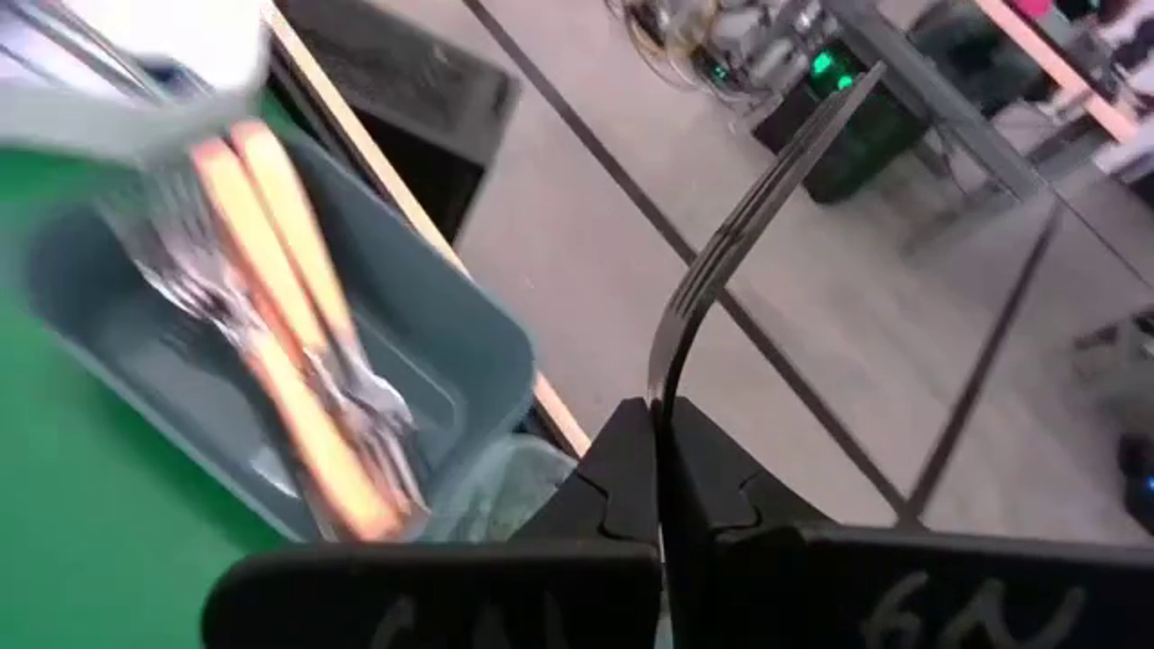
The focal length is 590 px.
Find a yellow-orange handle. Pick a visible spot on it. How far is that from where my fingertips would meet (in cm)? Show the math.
Where the fingertips would meet: pixel (639, 427), depth: about 10.9 cm
Yellow-orange handle: pixel (262, 154), depth: about 30.1 cm
Forward = object depth - fingertip depth = 30.1 - 10.9 = 19.2 cm
Right of the fingertips: about -17.7 cm
Down from the fingertips: about -10.9 cm
Straight-line distance = sqrt(forward^2 + right^2 + down^2) = sqrt(19.2^2 + (-17.7)^2 + (-10.9)^2) = 28.3 cm
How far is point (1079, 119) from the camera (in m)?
2.10
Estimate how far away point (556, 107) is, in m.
2.00
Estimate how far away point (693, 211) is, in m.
2.04
